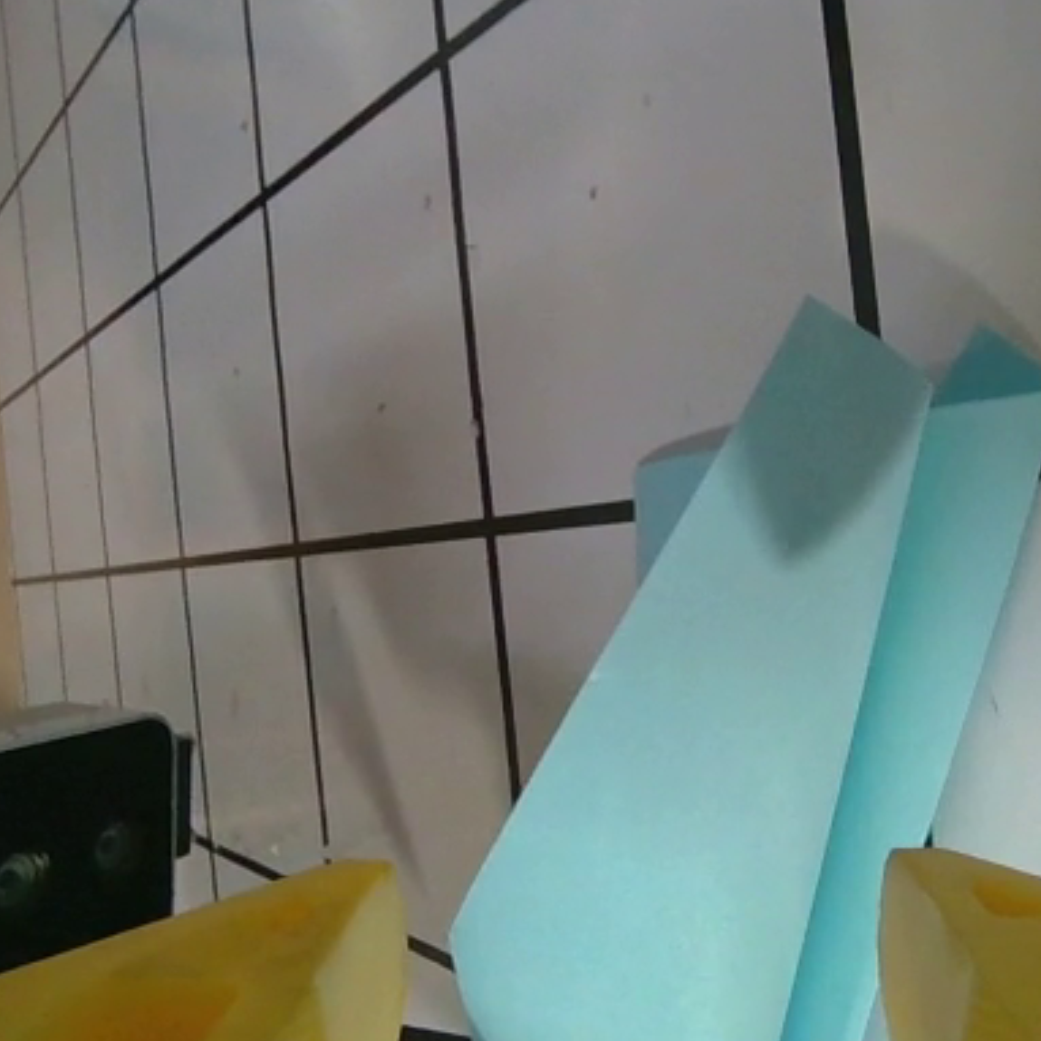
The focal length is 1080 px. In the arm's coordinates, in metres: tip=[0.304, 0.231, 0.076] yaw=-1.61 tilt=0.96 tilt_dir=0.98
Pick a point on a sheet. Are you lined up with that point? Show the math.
Sheet: pixel (778, 751)
Where the gripper would land if lowered vertically: (1036, 779)
Offset right in the image ~ -0.015 m
Offset up in the image ~ 0.005 m
Image right, in the arm's axes = (cos(yaw), sin(yaw)) = (cos(-1.61), sin(-1.61)) = (-0.039, -0.999)
Image up, in the arm's axes = (-sin(yaw), cos(yaw)) = (0.999, -0.039)
Move = offset right * image right + offset up * image up = -0.015 * (-0.039, -0.999) + 0.005 * (0.999, -0.039) = (0.006, 0.015) m
Goal = tip + move = (0.304, 0.231) + (0.006, 0.015) = (0.310, 0.246) m
Distance to move = sqrt(0.006**2 + 0.015**2) = 0.016 m
Lined up (within 0.02 m)? 0.016 < 0.02, so yes
